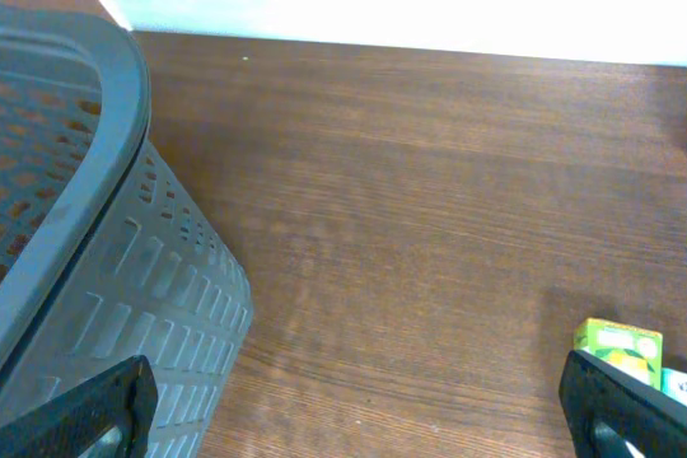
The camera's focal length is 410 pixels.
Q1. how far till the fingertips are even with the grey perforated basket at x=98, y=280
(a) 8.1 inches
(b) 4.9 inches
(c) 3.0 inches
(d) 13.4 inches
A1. c

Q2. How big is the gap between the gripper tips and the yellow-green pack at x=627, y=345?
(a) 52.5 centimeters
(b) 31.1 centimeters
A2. b

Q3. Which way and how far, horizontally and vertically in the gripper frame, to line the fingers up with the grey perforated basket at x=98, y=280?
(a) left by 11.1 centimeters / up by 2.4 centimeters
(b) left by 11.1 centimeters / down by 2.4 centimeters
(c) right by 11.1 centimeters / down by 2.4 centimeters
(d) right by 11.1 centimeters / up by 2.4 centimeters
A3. b

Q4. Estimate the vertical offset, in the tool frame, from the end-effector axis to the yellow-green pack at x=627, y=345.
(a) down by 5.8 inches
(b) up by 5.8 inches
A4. a

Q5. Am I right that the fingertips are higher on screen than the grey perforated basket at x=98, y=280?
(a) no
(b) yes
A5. a

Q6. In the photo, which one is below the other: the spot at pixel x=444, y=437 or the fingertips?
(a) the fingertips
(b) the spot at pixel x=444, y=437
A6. b

